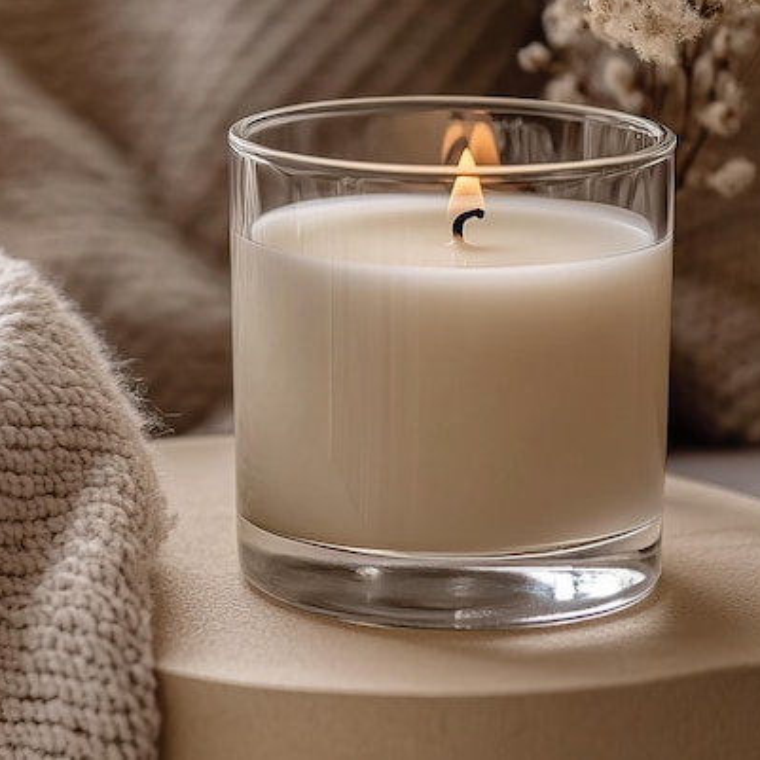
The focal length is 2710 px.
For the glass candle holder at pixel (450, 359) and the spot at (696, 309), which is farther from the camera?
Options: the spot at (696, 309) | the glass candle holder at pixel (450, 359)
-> the spot at (696, 309)
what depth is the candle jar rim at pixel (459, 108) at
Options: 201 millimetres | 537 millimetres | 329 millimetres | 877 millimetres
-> 537 millimetres
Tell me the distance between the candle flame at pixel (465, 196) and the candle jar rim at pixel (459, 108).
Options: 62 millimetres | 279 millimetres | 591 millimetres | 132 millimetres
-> 62 millimetres
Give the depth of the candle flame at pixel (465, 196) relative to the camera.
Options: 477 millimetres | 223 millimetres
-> 477 millimetres
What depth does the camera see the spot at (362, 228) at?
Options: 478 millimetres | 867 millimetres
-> 478 millimetres
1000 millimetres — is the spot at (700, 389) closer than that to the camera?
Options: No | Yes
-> Yes
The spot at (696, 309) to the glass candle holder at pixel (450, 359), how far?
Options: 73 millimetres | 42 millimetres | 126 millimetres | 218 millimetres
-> 218 millimetres
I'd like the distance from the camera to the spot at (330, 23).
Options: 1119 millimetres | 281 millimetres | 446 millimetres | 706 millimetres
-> 706 millimetres
